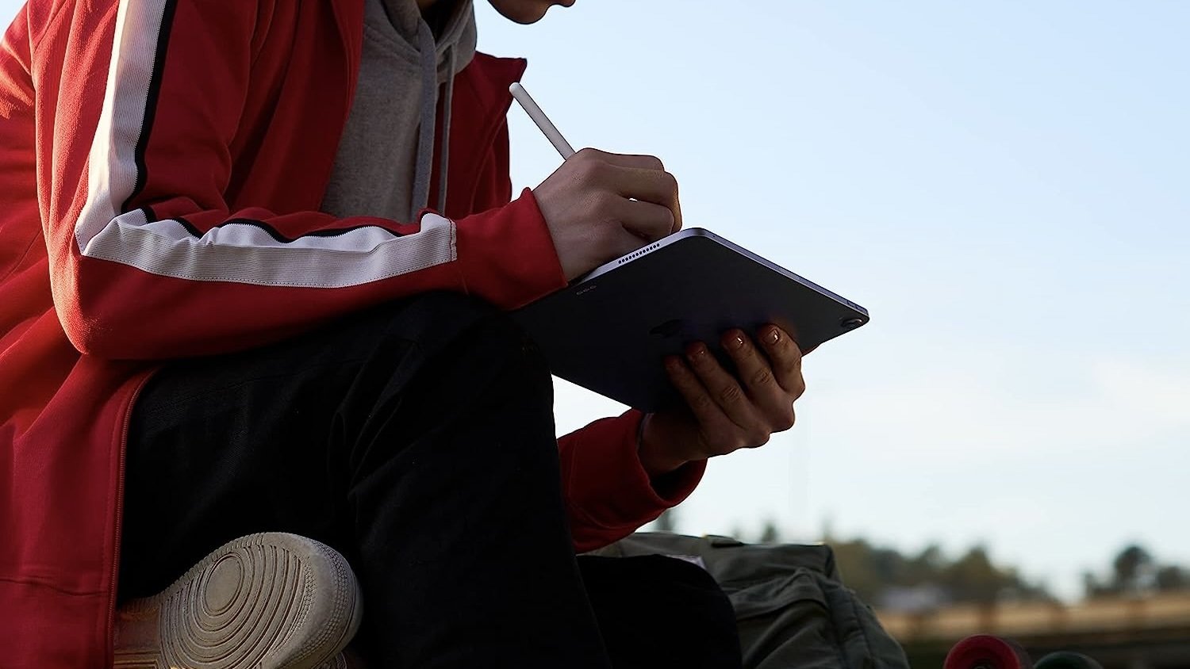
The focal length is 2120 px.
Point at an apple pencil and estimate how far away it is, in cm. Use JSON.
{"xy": [542, 120], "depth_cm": 149.5}
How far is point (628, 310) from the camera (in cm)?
131.9
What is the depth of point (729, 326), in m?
1.364
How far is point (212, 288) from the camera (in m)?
1.229
